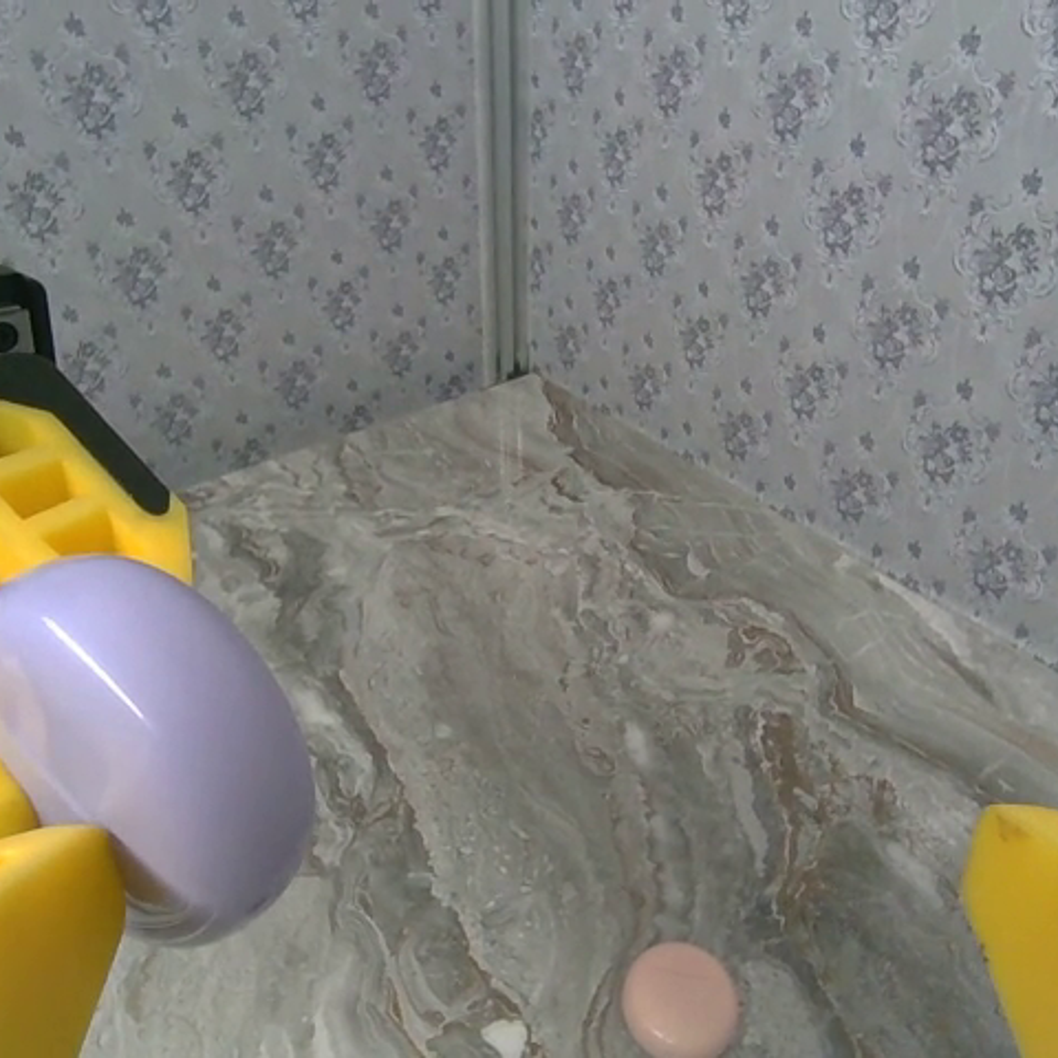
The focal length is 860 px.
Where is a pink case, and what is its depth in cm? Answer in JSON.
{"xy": [682, 995], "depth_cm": 36.8}
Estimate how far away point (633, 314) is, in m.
0.79
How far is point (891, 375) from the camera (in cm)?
60.1
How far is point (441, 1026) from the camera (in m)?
0.38
